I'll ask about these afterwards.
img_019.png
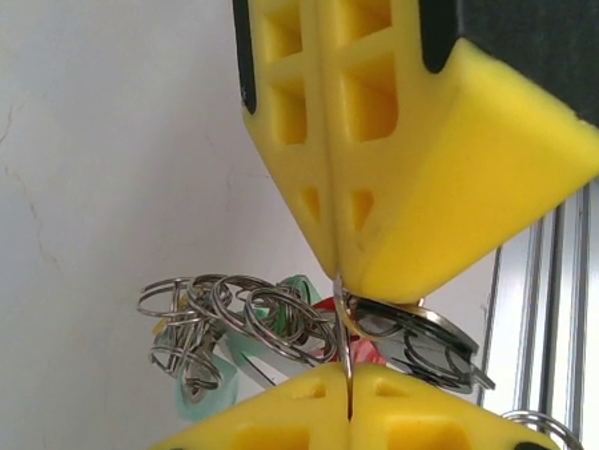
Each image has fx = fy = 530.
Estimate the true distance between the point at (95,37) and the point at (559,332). 538 mm
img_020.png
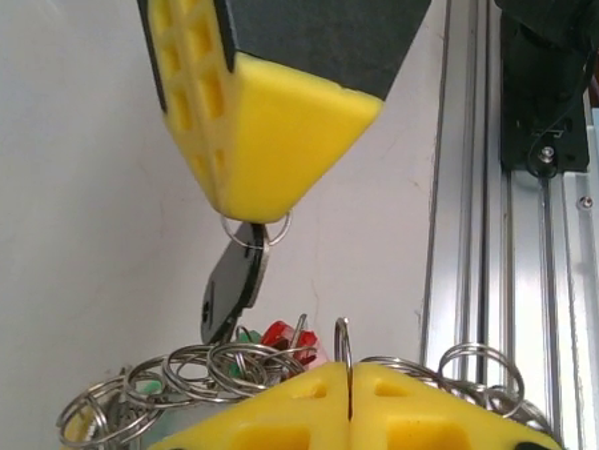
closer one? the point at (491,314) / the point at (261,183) the point at (261,183)
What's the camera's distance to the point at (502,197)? 418 mm
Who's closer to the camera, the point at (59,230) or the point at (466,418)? the point at (466,418)
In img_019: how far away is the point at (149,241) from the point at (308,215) 382 mm
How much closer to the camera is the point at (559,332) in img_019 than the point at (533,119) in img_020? 79 mm
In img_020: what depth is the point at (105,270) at 437 mm
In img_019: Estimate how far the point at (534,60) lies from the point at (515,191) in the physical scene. 17 mm
